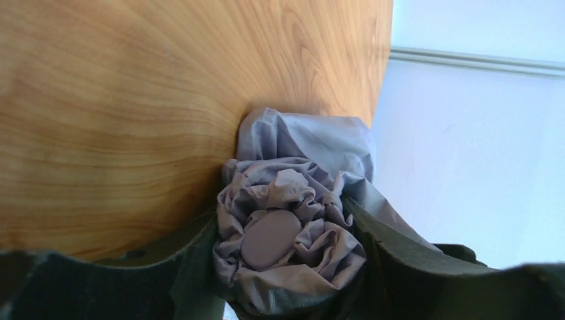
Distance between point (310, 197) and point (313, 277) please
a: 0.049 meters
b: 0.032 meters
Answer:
b
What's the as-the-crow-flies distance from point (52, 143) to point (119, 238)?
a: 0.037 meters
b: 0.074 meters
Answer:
a
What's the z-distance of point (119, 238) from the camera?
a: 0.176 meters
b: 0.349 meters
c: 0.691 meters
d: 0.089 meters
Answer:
d
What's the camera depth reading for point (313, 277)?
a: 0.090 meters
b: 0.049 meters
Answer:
a
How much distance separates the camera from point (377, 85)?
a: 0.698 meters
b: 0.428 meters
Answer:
a
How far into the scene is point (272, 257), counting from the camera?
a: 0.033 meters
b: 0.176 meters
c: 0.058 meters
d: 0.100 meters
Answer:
d
